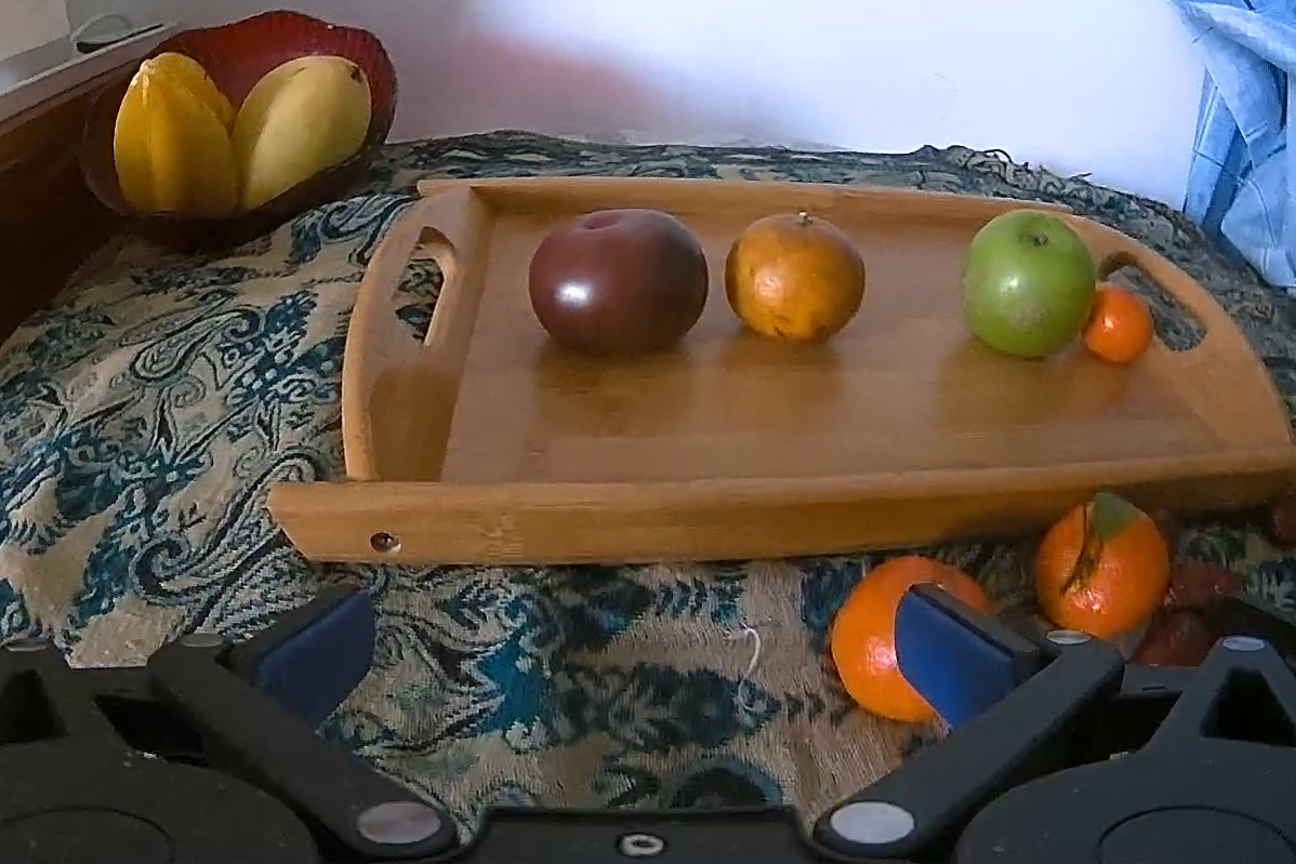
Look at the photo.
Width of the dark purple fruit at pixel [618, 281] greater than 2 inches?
Yep.
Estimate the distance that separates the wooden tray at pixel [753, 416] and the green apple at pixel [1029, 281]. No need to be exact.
My estimate is 5 inches.
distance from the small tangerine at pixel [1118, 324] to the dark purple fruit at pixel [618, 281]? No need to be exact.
My estimate is 8 inches.
